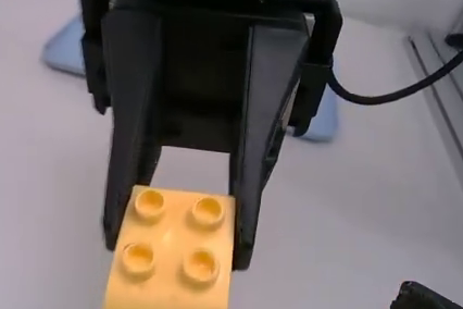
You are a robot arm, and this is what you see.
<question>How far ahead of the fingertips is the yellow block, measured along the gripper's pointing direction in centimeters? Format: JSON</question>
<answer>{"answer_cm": 0.9}</answer>
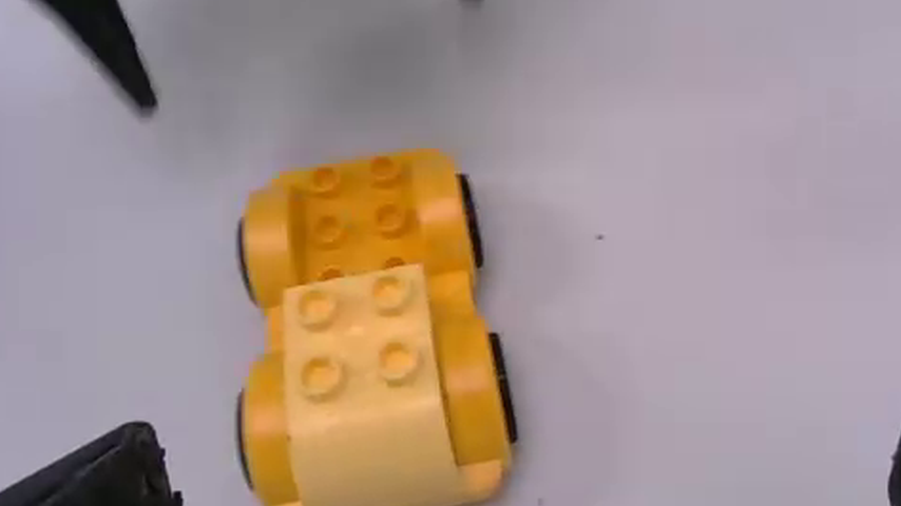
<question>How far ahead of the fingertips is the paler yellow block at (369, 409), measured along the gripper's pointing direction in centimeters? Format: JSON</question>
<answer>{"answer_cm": 4.6}</answer>
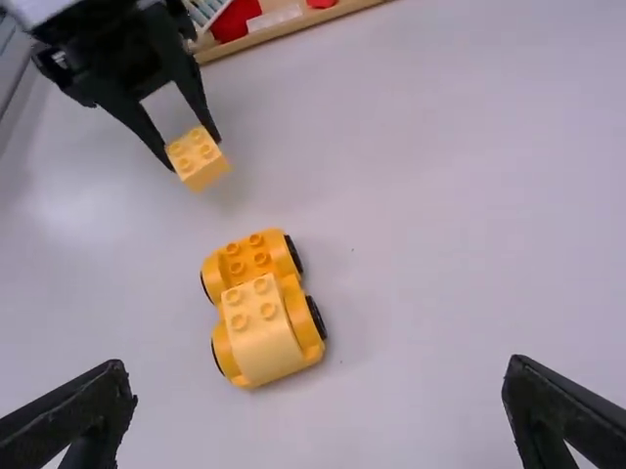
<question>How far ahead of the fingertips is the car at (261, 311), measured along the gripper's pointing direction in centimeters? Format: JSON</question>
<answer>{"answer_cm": 9.3}</answer>
